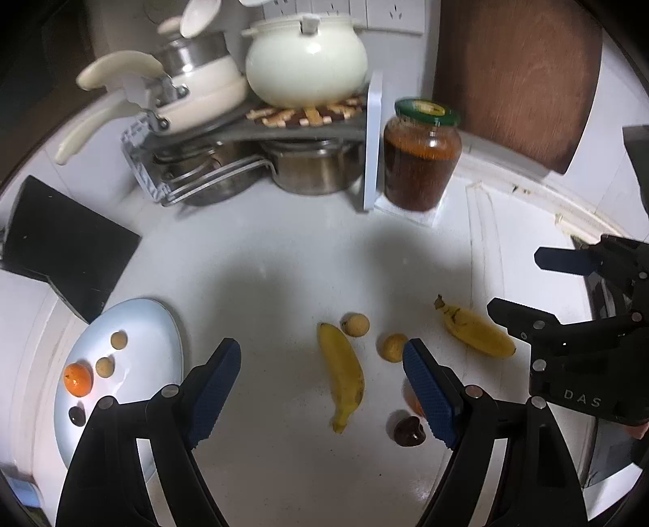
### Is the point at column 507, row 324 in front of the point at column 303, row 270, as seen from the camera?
Yes.

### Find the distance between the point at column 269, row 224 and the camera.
33.4 cm.

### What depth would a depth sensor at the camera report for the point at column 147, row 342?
23.9 cm.

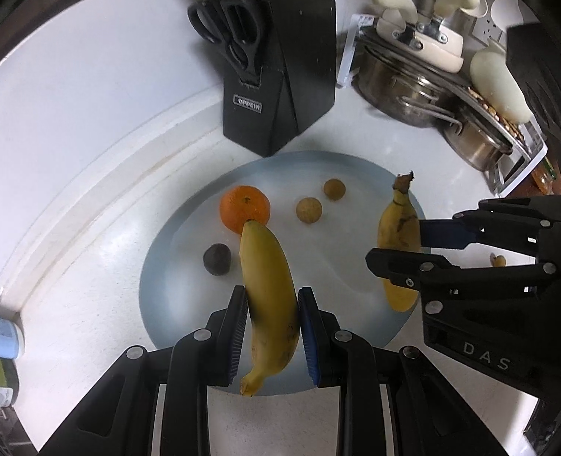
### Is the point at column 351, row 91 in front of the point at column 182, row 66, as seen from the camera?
No.

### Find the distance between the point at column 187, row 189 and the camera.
25.4 cm.

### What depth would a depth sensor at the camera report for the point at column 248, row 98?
22.4 cm.

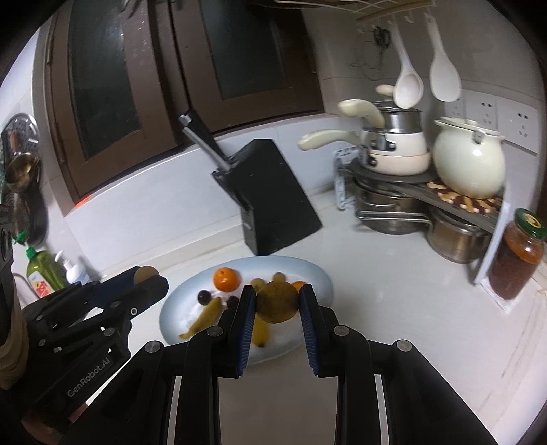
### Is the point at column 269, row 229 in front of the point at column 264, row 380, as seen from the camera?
No.

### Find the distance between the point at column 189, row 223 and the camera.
47.5 cm.

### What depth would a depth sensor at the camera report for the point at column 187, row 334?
29.6 cm.

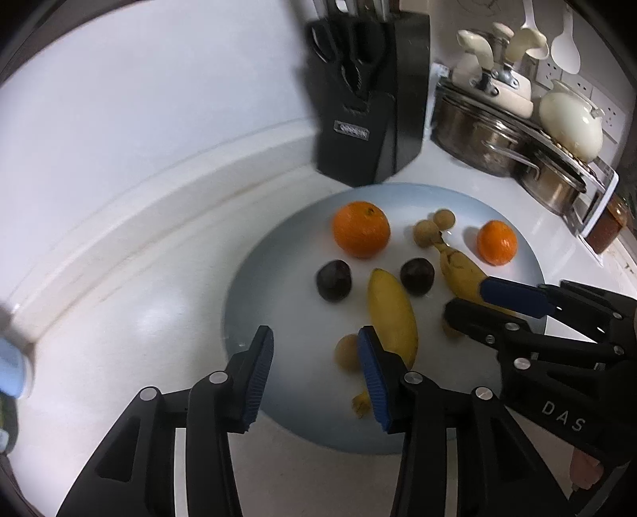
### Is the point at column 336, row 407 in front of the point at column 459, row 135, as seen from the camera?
Yes.

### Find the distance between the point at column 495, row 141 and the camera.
29.2 cm.

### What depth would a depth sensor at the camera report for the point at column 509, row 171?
33.7 cm.

